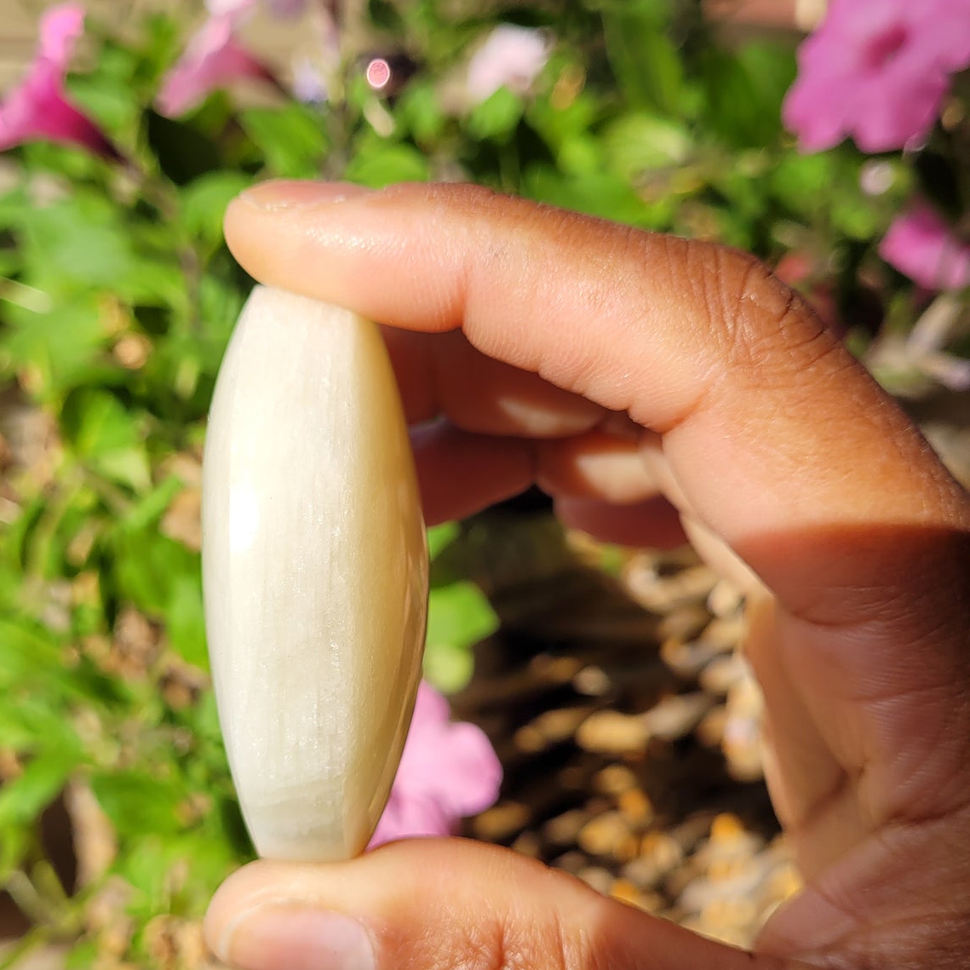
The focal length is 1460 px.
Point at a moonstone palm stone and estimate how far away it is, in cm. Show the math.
Location: (311, 572)
Opposite edges: (306, 301), (320, 858)
Span in pixels = √((320 - 306)² + (858 - 301)²) = 557 px
True span ≈ 6.4 cm
Distance from the camera = focal length × true span / span in pixels = 1460 × 6.4 / 557 = 16.8 cm
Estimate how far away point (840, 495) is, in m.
0.174
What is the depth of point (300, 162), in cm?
24.4
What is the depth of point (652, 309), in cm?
18.2
